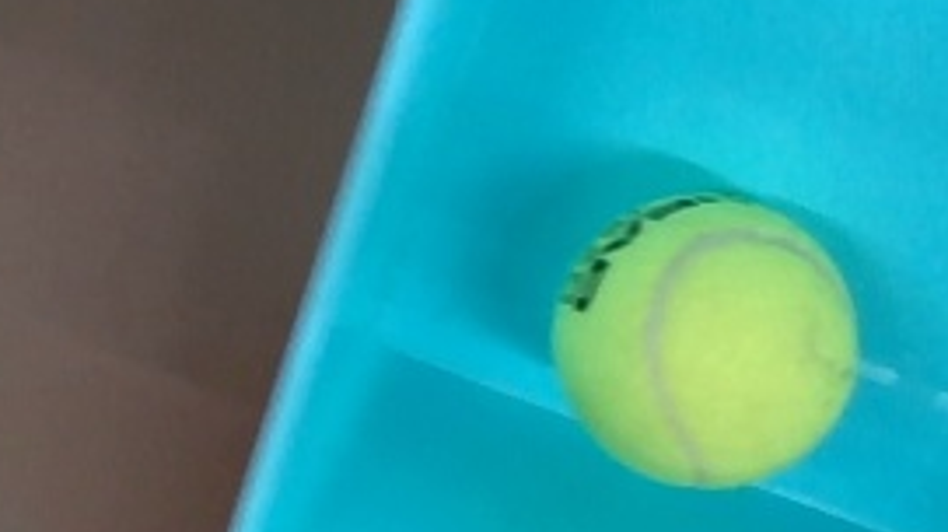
- How wide does the hand have to open to take the tennis ball in centimeters?
- Approximately 6.0 centimetres
- How far does the camera sit from the tennis ball in centimeters?
- Approximately 26.2 centimetres
